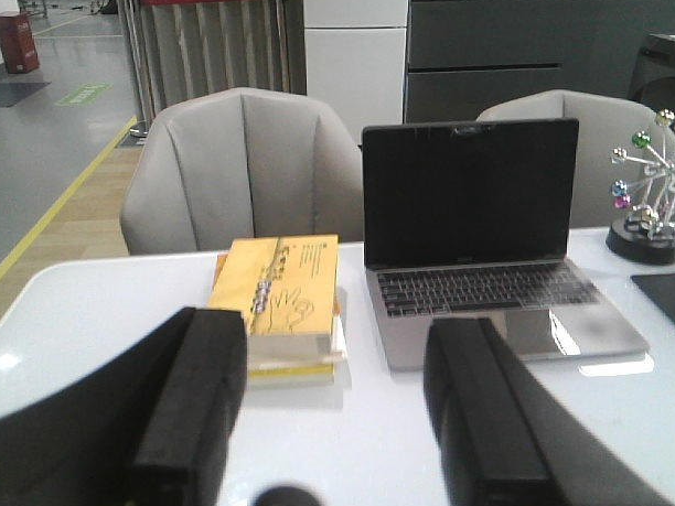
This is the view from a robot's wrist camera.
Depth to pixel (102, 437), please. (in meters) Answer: 0.070 m
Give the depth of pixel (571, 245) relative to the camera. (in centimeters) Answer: 84.3 cm
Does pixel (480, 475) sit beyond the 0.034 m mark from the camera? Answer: yes
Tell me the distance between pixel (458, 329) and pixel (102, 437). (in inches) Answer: 2.6 in
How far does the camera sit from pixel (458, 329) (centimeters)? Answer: 10.7 cm
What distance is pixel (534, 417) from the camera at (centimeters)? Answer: 8.2 cm
